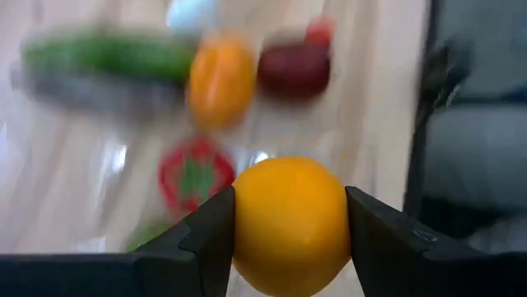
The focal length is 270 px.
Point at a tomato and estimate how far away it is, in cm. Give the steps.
Pixel: (196, 172)
Edge pixels: (164, 195), (222, 151)
Apparent span = sqrt((222 - 164)^2 + (195 - 151)^2) = 73 px
Actual span: about 5.8 cm
Distance from the camera = focal length * actual span / apparent span = 270 * 5.8 / 73 = 21.5 cm
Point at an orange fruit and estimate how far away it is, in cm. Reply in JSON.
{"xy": [291, 228], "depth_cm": 8.4}
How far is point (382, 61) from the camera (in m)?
0.337
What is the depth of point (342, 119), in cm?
31.4
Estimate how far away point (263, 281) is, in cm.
8.7
